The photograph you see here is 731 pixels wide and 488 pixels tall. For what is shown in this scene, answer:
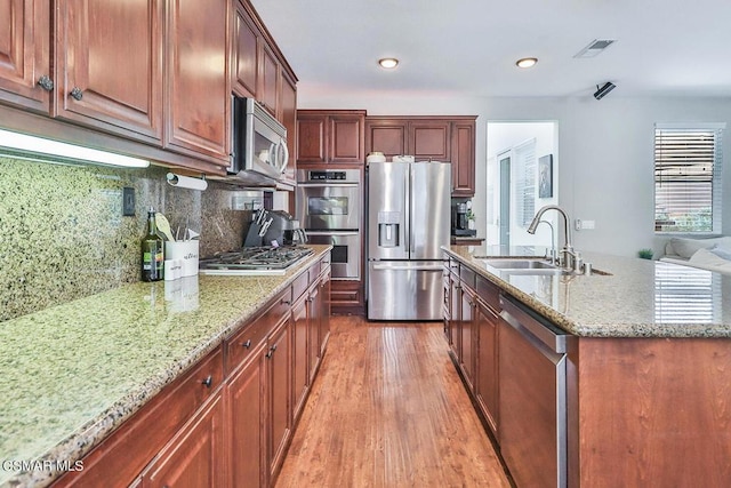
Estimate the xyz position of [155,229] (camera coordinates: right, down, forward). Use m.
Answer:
(-0.90, -0.06, 1.77)

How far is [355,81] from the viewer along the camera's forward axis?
179 inches

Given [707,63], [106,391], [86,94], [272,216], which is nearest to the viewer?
[106,391]

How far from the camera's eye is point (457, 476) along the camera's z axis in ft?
6.00

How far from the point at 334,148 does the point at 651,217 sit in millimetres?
4042

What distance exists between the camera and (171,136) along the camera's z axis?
1.37 m

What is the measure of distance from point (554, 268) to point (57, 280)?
229 cm

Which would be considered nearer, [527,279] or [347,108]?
[527,279]

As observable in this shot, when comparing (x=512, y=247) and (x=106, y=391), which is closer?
(x=106, y=391)

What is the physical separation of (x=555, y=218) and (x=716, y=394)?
4.46 metres

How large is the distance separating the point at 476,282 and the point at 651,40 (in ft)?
9.45

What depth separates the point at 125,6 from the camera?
1.13 meters

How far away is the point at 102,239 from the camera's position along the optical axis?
148 cm

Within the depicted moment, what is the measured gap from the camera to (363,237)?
4.66 meters

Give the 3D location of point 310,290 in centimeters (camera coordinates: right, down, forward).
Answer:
(-33, 28, 249)

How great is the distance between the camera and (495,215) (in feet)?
22.9

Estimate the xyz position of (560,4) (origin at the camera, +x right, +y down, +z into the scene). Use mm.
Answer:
(1351, -1664, 2861)

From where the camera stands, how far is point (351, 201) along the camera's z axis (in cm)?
459

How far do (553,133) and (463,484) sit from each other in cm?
465

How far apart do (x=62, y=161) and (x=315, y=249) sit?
215 cm

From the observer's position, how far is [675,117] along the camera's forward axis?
5105 millimetres

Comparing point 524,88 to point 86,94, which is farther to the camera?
point 524,88

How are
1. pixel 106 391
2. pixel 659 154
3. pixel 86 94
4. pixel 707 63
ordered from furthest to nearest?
pixel 659 154, pixel 707 63, pixel 86 94, pixel 106 391
